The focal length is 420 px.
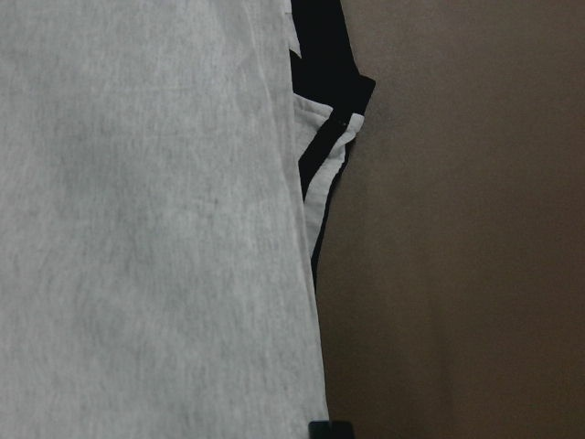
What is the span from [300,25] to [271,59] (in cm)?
3.1

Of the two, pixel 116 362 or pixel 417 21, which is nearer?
pixel 116 362

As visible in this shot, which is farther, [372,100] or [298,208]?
[372,100]

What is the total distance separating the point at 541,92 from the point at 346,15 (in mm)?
121

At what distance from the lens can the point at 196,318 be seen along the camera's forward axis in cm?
19.3

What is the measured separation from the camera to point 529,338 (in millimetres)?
206

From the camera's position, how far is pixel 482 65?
244mm

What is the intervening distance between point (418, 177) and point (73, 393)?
0.638 feet

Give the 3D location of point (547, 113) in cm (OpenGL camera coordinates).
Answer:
(14.3, 5.9, -23.7)

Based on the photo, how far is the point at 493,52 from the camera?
24.6 cm

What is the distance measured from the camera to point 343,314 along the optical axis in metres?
0.206

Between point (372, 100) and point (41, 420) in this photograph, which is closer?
point (41, 420)

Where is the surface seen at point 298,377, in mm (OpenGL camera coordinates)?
(2, -68, -179)

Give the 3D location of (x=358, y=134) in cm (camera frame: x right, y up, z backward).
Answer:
(3.5, 4.5, -23.0)

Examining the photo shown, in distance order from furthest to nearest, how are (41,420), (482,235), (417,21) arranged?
(417,21)
(482,235)
(41,420)

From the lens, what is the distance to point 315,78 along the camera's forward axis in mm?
238

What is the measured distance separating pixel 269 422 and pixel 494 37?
242mm

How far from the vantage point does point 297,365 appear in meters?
0.182

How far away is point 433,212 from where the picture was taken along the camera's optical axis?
220 millimetres

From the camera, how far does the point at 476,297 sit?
0.210 meters

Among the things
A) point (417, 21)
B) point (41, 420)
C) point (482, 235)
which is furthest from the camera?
point (417, 21)

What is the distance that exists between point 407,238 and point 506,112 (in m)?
0.094

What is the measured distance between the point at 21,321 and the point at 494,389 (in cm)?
22.4
